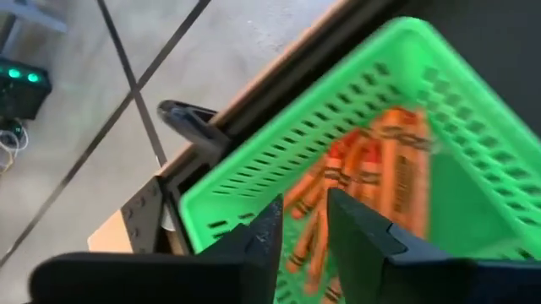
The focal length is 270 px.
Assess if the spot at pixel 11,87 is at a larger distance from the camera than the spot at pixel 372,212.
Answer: yes
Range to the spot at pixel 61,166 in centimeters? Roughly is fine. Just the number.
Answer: 213
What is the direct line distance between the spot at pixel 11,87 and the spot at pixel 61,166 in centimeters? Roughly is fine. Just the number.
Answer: 79
